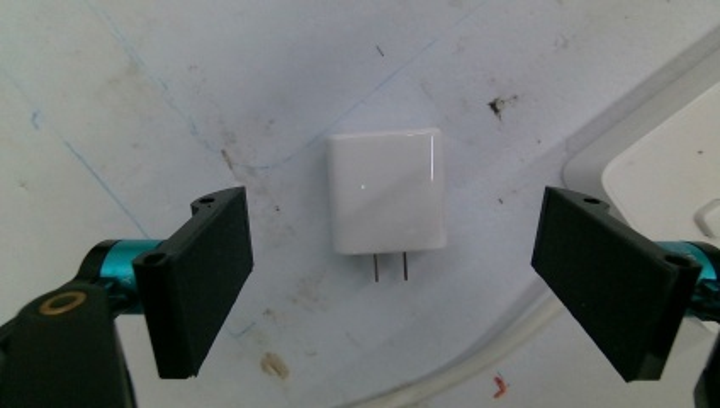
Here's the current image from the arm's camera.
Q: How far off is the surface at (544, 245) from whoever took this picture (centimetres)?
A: Roughly 10.9 cm from the viewpoint.
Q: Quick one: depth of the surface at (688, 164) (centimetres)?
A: Estimated at 13.9 cm.
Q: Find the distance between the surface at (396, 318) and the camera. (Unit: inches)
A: About 7.1 in from the camera.
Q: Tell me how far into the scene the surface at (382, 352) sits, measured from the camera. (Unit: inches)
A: Estimated at 7.2 in.
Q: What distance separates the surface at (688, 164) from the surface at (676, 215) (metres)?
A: Close to 0.020 m.
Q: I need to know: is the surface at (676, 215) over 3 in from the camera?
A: yes
